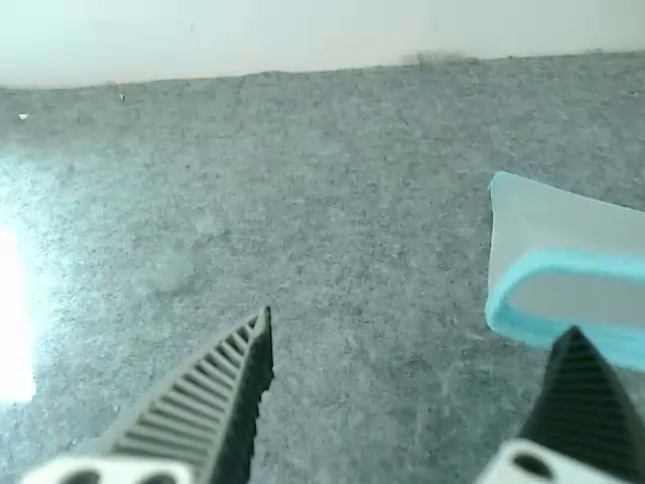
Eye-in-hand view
Distance from the surface at (462, 336) to the surface at (441, 422)?
a. 2 cm
b. 9 cm
c. 5 cm
d. 1 cm
Answer:
c
How much is the distance from the surface at (534, 454) to the surface at (489, 23)?
a. 23 cm
b. 38 cm
c. 15 cm
Answer:
b
Give me the difference in range between the surface at (462, 336) and the surface at (571, 362), the first being farther.
a. 15 cm
b. 7 cm
Answer:
a
Depth to the surface at (113, 318), please.
a. 16 cm
b. 28 cm
Answer:
b
In this picture, how far from the camera is the surface at (321, 304)?
a. 14 cm
b. 7 cm
c. 27 cm
d. 4 cm
Answer:
c
Measure how much further back the surface at (489, 23) is relative to the surface at (534, 454).
a. 8 cm
b. 30 cm
c. 15 cm
Answer:
b
Estimate depth: the surface at (441, 422).
a. 13 cm
b. 23 cm
c. 7 cm
d. 41 cm
Answer:
b
